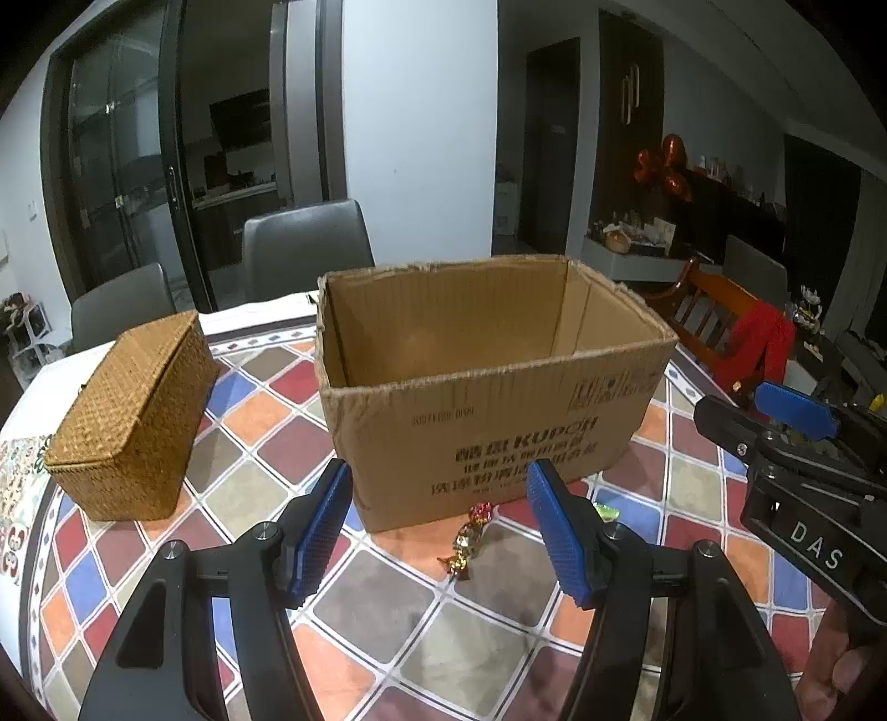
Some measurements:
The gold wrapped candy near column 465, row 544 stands two centimetres high.
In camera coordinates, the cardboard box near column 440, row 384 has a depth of sixteen centimetres.
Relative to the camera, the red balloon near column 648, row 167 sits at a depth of one hundred eighty centimetres.
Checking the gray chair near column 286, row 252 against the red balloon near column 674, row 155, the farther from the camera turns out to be the red balloon.
